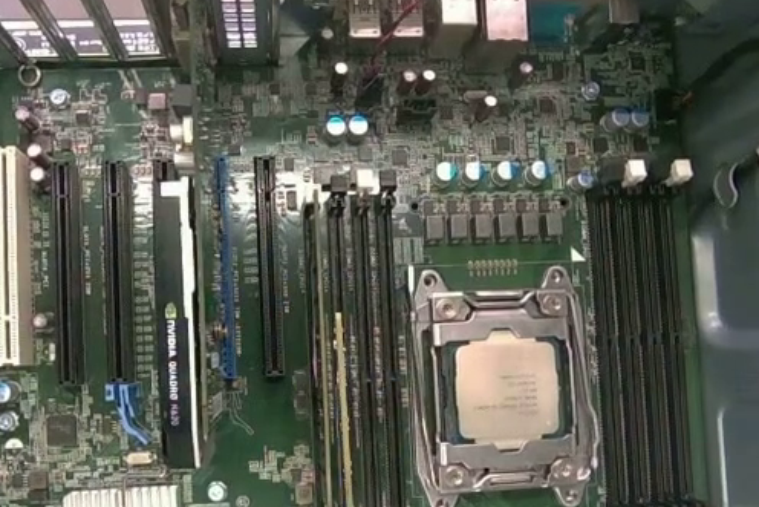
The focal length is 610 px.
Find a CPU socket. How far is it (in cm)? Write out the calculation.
Pixel: (504, 411)
Opposite edges: (496, 291), (510, 488)
Apparent span = √((510 - 496)² + (488 - 291)²) = 197 px
Physical span ≈ 8.2 cm
Distance = focal length × physical span / apparent span = 610 × 8.2 / 197 = 25.4 cm
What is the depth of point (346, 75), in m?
0.250
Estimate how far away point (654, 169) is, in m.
0.248
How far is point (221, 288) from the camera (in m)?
0.221
